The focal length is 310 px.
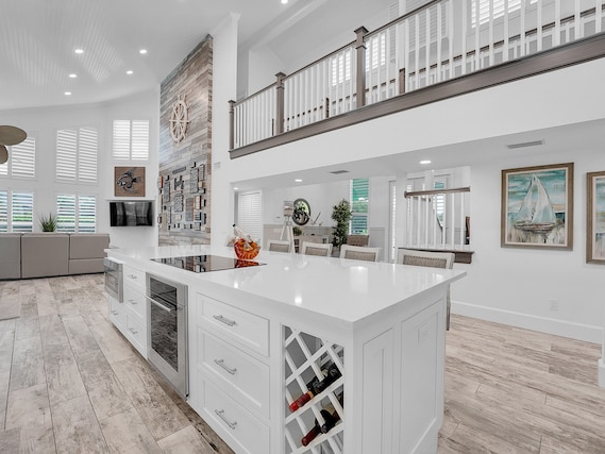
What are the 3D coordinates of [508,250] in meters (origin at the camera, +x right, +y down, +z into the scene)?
(2.50, 0.28, 3.69)

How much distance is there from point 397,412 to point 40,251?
7.55 m

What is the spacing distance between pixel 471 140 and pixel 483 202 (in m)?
1.57

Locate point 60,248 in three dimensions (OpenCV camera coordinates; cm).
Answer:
(-496, 44, 654)

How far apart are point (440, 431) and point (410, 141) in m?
2.43

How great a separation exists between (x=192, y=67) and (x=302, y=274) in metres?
6.48

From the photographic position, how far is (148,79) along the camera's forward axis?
779cm

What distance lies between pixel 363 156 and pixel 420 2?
4.08 m

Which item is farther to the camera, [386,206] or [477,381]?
[386,206]

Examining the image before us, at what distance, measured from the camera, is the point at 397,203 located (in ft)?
14.3

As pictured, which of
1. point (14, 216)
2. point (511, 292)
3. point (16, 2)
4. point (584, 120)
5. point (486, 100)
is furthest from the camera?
point (14, 216)

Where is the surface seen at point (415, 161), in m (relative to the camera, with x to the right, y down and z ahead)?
(1.30, -0.76, 3.55)

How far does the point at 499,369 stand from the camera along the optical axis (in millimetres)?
2506

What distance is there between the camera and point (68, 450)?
1.62 meters

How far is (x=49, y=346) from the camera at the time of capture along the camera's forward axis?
2.97 meters

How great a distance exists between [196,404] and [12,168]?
9.65 metres

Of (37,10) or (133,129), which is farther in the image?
(133,129)

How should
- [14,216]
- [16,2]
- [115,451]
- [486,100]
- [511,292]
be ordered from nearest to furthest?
[115,451], [486,100], [511,292], [16,2], [14,216]

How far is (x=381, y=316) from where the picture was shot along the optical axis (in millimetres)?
1089

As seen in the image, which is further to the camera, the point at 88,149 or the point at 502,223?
the point at 88,149

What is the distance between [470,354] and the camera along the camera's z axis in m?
2.80

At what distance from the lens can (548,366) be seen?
101 inches

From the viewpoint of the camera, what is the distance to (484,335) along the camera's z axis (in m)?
3.29
